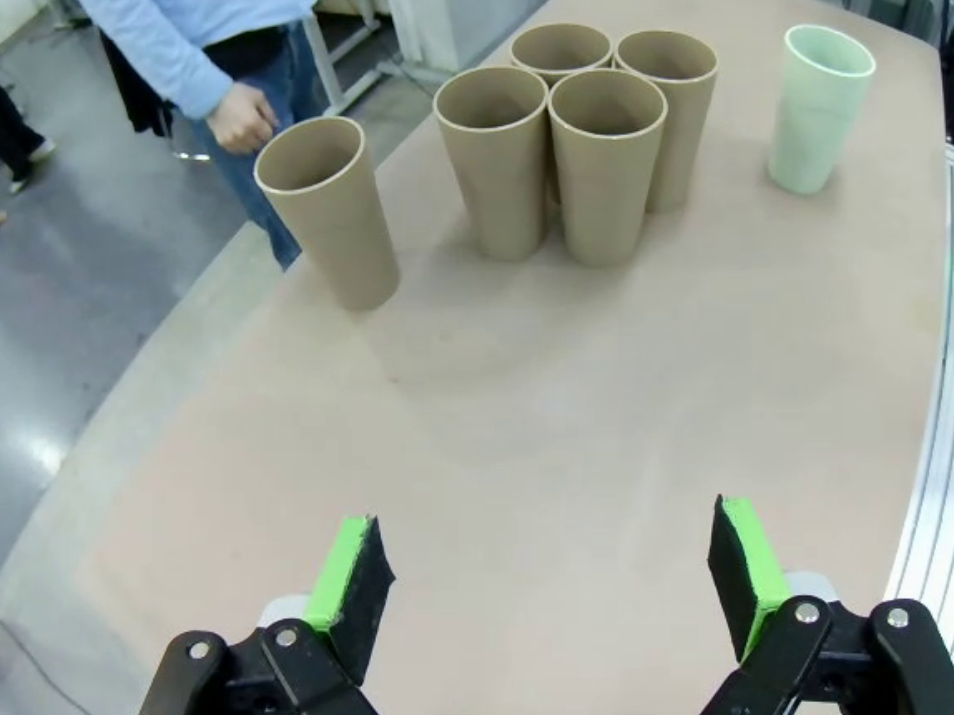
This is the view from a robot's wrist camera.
the lone brown cup grasp width - 75 mm
